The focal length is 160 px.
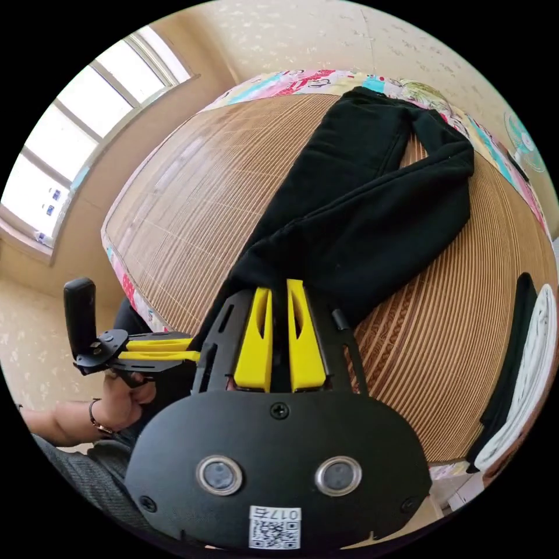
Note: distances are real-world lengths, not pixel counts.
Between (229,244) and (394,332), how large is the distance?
0.900 ft

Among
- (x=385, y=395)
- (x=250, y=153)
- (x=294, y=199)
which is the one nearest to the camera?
(x=385, y=395)

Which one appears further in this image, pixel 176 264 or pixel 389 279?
pixel 176 264

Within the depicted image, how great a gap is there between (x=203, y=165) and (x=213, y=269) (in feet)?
1.099

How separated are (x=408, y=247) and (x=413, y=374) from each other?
164mm

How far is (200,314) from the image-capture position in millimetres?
243

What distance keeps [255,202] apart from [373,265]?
0.706ft

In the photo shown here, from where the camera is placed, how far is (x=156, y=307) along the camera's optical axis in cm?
27.6

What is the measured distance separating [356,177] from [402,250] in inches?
5.32

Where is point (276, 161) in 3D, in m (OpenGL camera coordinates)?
(-0.007, 0.254, -0.278)

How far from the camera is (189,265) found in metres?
0.272

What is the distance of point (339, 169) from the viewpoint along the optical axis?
8.55 inches

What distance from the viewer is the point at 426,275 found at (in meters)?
0.170

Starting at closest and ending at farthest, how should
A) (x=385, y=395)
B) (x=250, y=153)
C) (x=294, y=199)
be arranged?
(x=385, y=395)
(x=294, y=199)
(x=250, y=153)

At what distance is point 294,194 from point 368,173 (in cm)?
13.2

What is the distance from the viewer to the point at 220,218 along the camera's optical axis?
10.90 inches

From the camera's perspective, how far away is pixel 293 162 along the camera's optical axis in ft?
0.842

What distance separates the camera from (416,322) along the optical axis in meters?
0.162

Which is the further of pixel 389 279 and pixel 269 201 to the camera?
pixel 269 201

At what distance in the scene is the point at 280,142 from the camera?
29.2 cm

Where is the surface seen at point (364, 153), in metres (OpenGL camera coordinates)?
(0.153, 0.239, -0.213)

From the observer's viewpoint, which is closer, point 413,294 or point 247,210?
point 413,294

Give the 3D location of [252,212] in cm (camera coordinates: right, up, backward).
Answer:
(-4.6, 12.4, -26.0)
